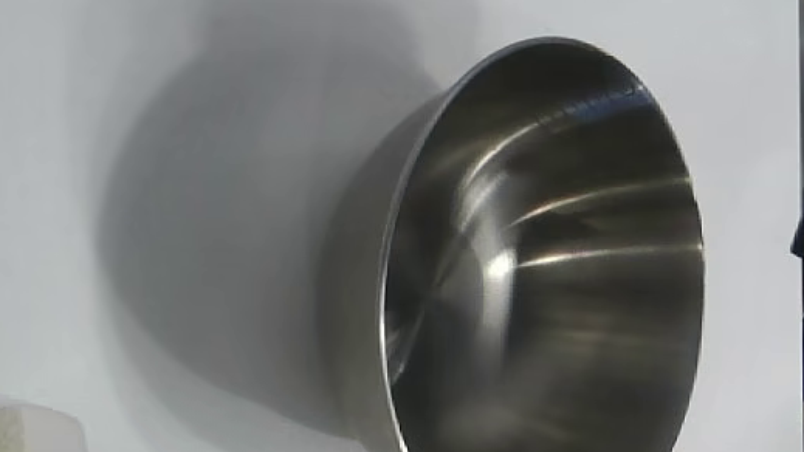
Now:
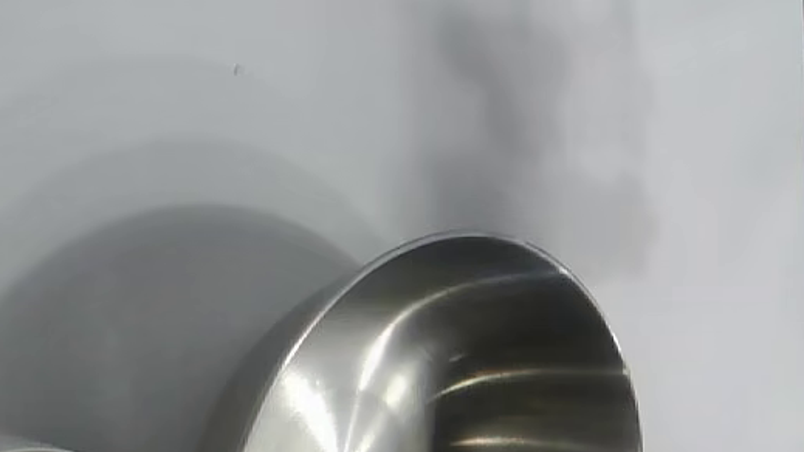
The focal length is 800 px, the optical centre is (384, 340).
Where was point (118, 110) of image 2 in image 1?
[94, 60]
